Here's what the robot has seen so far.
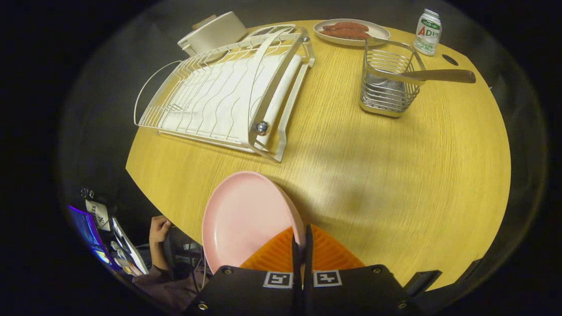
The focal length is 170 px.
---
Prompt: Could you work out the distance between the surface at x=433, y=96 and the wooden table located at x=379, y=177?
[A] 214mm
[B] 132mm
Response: A

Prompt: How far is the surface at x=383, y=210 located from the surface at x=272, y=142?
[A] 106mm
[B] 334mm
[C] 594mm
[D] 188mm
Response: D

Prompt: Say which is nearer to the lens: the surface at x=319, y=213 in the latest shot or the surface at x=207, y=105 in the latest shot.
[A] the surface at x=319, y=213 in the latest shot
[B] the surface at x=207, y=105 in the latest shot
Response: A

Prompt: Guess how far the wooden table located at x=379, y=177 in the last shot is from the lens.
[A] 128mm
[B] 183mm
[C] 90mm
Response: B

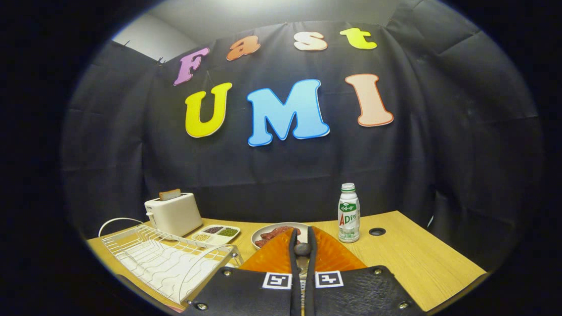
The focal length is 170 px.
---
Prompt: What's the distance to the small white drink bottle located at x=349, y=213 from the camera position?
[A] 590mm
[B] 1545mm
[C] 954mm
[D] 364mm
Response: D

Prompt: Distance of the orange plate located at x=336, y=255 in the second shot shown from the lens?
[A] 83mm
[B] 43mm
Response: A

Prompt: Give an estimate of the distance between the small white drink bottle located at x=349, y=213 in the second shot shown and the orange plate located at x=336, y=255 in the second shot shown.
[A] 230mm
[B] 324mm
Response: B

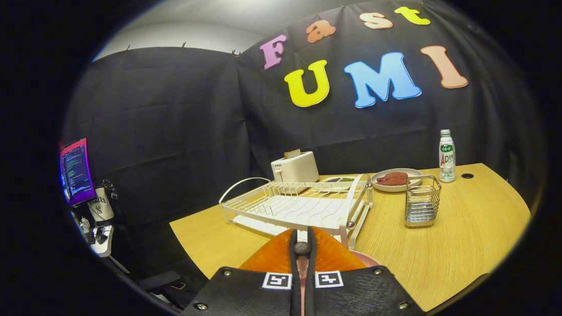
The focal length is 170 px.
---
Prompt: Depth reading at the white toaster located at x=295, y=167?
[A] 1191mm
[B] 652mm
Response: B

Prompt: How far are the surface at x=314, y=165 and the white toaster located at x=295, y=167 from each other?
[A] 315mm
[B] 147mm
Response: B

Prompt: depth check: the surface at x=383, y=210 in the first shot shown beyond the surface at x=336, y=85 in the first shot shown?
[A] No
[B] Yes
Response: A

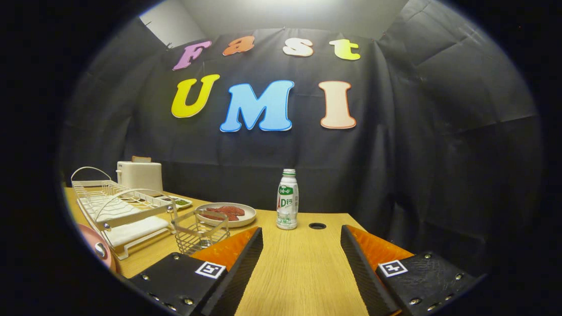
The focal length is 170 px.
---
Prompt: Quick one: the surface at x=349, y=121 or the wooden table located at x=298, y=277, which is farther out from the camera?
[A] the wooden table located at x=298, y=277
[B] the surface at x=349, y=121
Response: B

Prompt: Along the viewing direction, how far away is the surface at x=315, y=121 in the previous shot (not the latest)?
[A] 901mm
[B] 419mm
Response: A

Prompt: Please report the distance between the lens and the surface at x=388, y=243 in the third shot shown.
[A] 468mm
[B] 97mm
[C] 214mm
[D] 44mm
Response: C

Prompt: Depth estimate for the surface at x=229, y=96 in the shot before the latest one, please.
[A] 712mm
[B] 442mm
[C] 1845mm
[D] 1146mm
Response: D

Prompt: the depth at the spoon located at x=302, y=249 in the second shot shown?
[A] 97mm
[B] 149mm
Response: A

